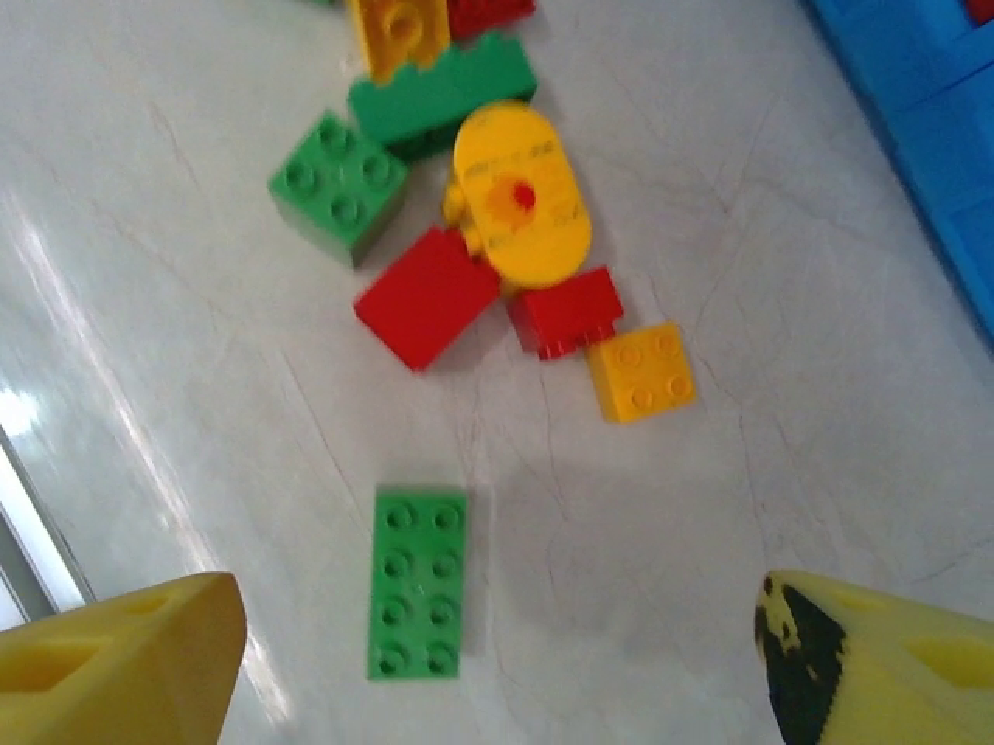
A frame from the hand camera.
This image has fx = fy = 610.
Input: To stack the yellow lego at pixel (640,374) on top of the flat green lego at pixel (417,582), which way across the picture must the yellow lego at pixel (640,374) be moved, left or right?
Output: left
Input: Held up as a printed transparency and seen from its reverse side, which side of the yellow lego at pixel (640,374) would the flat green lego at pixel (417,582) be on, left or right?
Output: right
